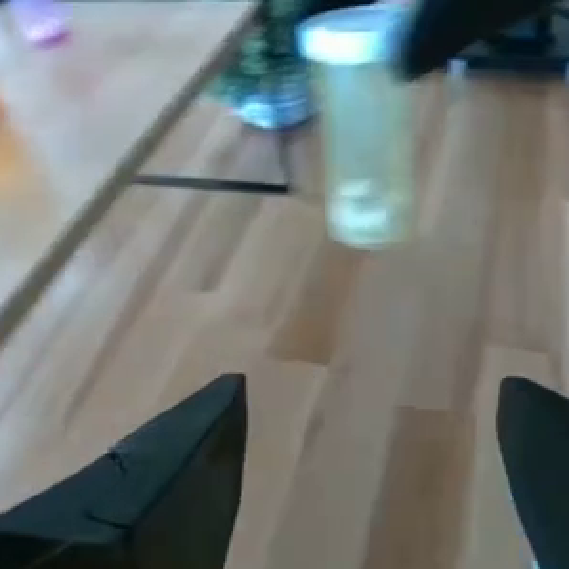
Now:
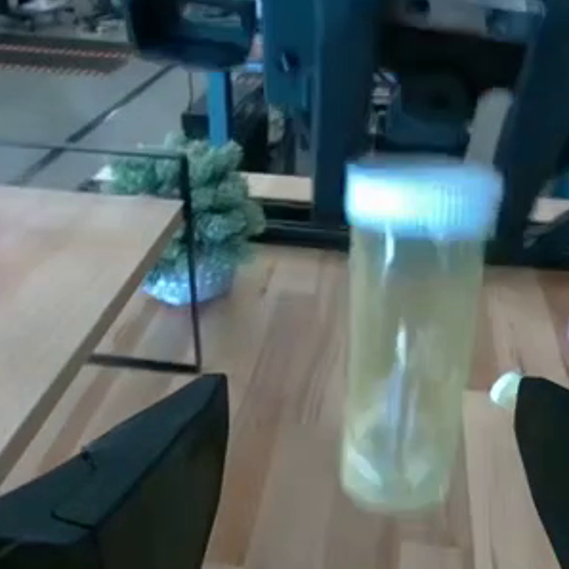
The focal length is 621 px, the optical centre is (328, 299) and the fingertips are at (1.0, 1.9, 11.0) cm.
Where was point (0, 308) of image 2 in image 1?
[77, 112]
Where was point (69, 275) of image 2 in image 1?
[139, 81]
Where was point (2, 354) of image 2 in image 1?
[77, 152]
